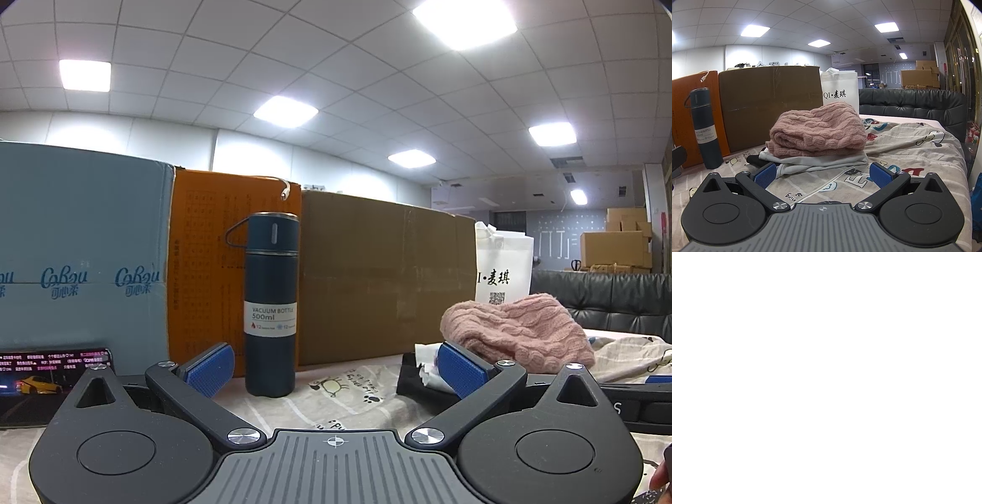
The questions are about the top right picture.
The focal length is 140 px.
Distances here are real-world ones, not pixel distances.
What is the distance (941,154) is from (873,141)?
0.191 m

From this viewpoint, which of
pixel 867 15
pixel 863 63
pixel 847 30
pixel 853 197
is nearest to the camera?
pixel 853 197

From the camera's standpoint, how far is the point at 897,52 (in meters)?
4.543

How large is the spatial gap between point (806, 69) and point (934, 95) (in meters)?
1.373

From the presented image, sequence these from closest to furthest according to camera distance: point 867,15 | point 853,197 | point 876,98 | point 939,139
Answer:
point 853,197, point 939,139, point 876,98, point 867,15

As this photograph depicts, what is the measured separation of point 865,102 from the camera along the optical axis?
5.897ft

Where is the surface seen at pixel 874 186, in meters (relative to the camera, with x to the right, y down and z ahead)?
(0.082, 0.093, 0.211)

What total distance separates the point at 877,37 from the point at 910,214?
4.819m

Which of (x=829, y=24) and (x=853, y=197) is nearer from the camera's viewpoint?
(x=853, y=197)

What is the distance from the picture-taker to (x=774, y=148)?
0.944 feet

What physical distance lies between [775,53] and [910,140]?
4721 mm

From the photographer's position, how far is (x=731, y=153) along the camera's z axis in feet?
1.350

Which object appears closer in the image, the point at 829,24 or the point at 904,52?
the point at 829,24

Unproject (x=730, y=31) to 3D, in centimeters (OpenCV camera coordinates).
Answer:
(-210.8, -222.0, 221.0)

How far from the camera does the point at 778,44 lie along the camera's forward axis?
379.9cm

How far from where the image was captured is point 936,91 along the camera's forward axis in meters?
1.156

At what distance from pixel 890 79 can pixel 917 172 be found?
20.876 ft

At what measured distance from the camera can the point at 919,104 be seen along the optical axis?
1.288 meters

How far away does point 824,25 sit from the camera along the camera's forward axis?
2922mm

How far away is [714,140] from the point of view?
316 millimetres

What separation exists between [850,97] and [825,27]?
10.974ft

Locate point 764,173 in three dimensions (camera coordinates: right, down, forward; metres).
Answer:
(-0.048, 0.036, 0.107)

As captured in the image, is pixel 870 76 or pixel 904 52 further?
pixel 870 76
